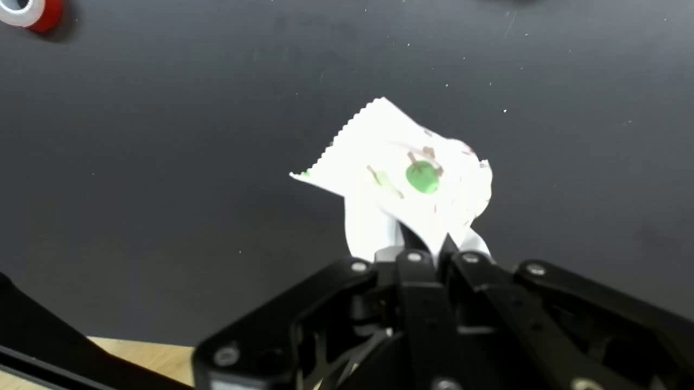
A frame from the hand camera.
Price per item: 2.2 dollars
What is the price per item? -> 2.2 dollars
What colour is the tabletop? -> The tabletop is dark grey, almost black.
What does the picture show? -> A black gripper is at a crumpled white piece of cloth or paper with a printed pattern, on a dark surface.
Is it the cloth at pixel column 379, row 141 or pixel column 479, row 25 that's closer to the camera? -> cloth at pixel column 379, row 141
How far off is pixel column 670, row 177 from whoever took this picture (centimetres)? Round it. Leave out the unit. -> 45
